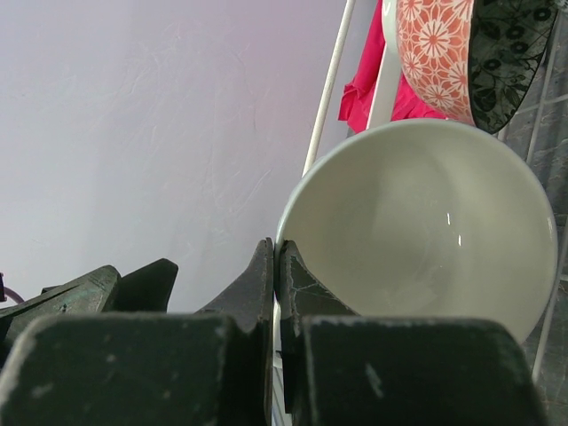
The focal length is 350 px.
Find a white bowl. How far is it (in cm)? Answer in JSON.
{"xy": [421, 219], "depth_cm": 17.0}
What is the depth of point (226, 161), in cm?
59.5
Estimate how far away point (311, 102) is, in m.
0.60
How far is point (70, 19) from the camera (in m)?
0.51
